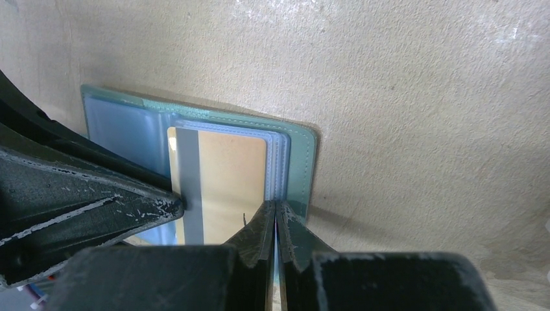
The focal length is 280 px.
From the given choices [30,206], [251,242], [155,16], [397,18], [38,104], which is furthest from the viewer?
[38,104]

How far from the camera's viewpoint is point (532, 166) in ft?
0.347

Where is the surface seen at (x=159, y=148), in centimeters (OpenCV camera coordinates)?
(-7.2, -0.7, 16.7)

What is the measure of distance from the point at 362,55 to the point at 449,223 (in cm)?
8.4

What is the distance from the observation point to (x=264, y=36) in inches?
5.08

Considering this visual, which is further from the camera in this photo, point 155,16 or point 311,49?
point 155,16

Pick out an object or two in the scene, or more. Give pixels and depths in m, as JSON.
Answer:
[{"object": "tan-orange card", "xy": [230, 175], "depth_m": 0.149}, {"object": "open teal card holder", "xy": [300, 162], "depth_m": 0.142}]

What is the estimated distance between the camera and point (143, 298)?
29 millimetres

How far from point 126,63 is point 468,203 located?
0.196 m

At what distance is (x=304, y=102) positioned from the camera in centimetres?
13.3

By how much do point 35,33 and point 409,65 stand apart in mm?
238

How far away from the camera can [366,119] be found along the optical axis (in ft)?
0.408

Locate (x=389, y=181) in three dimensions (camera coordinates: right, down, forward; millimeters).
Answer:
(51, 10, 130)

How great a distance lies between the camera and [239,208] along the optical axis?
0.155 meters

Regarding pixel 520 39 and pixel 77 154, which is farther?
pixel 77 154

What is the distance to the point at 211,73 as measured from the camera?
14.7cm

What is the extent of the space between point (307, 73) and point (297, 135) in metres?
0.029

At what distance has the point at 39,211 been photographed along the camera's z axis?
5.08 inches
